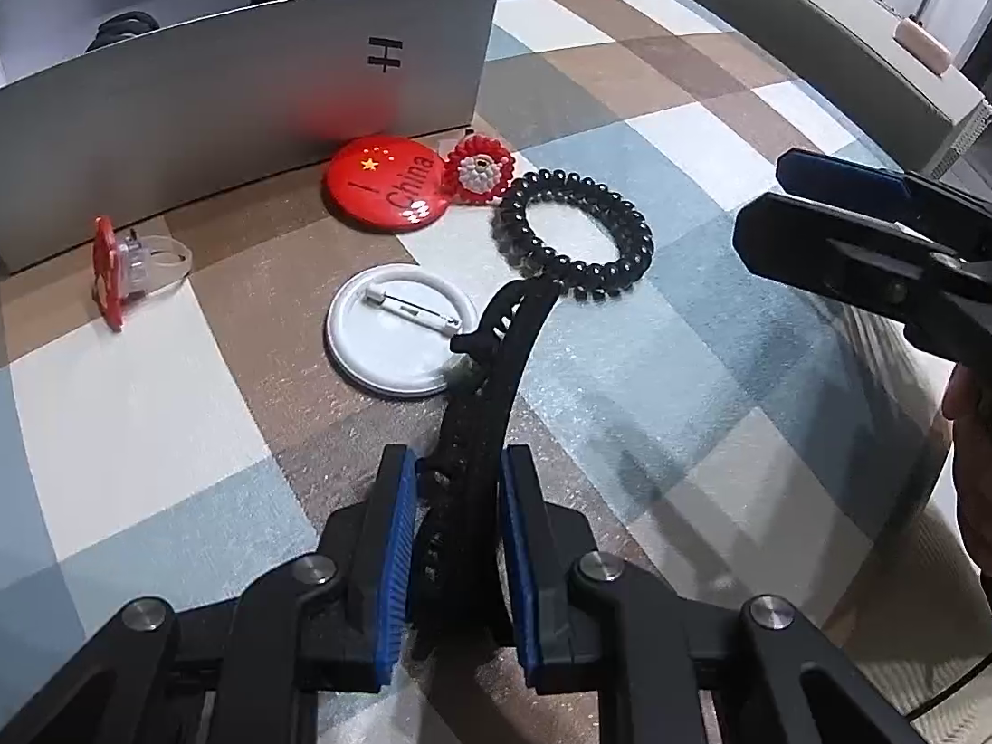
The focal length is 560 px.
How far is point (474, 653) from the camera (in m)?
0.108
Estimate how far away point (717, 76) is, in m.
0.285
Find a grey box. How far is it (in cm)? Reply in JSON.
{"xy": [55, 134], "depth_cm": 11.9}
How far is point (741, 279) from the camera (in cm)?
18.7
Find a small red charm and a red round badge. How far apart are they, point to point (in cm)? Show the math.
Small red charm: at (478, 166), depth ~ 17.6 cm
Red round badge: at (387, 183), depth ~ 17.6 cm
Gap across the image ~ 3.0 cm
Depth gap = 17.6 - 17.6 = 0.0 cm
Distance = sqrt(gap across the image**2 + depth gap**2) = sqrt(3.0**2 + 0.0**2) = 3.0 cm
